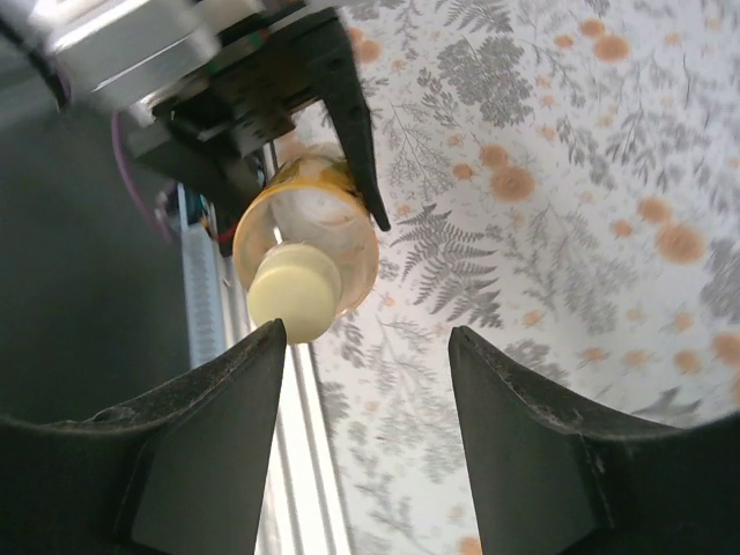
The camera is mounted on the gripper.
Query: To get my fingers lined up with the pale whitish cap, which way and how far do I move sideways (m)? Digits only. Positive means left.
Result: +0.023
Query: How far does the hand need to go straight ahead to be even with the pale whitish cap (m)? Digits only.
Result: 0.011
